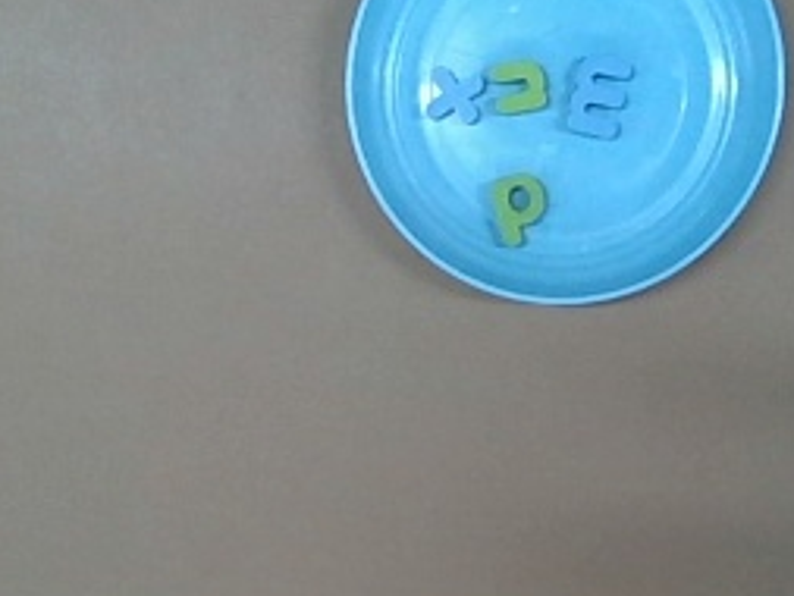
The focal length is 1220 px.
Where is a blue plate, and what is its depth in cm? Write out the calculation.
Pixel: (563, 79)
Endpoints: (349, 79), (783, 79)
Size in pixels = 783 - 349 = 434 px
Physical size ≈ 19.7 cm
Depth = focal length · physical size / size in pixels = 1220 · 19.7 / 434 = 55.4 cm
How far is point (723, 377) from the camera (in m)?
0.596
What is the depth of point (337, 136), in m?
0.584
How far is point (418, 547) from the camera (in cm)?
61.4
